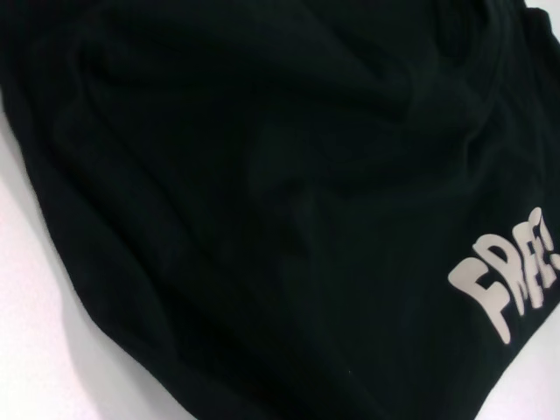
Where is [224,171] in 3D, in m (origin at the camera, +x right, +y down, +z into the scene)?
(-0.021, -0.018, 0.228)

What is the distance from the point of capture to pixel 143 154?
0.21m

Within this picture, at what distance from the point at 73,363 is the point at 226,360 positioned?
0.06 m

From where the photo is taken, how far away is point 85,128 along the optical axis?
0.19 meters

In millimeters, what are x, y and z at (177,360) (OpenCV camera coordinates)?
(-34, 52, 190)

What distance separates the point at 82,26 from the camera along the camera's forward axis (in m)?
0.20

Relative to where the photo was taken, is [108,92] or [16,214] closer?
[16,214]

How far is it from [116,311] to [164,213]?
1.62 inches

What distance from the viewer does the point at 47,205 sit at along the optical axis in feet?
0.59

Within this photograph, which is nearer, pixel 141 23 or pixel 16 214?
pixel 16 214

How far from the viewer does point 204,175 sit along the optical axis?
0.22 meters

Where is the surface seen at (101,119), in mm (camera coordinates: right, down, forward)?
(-66, -36, 203)

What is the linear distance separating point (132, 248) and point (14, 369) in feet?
0.18

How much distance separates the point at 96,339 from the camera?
0.18 meters

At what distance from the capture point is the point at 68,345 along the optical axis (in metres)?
0.17

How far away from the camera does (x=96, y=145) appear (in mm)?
195

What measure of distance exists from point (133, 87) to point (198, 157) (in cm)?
3.8

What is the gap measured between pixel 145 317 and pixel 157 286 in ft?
0.05

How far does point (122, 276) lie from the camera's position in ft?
0.61
